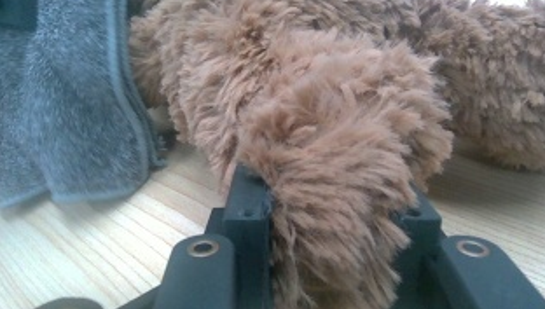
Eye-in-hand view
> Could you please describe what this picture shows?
A dark gripper is closed around part of a fluffy brown plush item above a light wood-grain surface, with a grey-blue cloth lying to the left.
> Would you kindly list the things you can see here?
Fluffy brown plush item, grey-blue cloth, dark gripper, wood-grain surface.
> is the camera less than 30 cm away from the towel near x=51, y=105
yes
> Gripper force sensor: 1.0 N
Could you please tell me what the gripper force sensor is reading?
The gripper force sensor is reading 1.0 N.
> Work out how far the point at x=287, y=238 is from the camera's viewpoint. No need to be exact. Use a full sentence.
The point at x=287, y=238 is at a depth of 8 cm.
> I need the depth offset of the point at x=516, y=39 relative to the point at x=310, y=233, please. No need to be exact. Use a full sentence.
The point at x=516, y=39 is more remote from the camera than the point at x=310, y=233 by 5 cm.
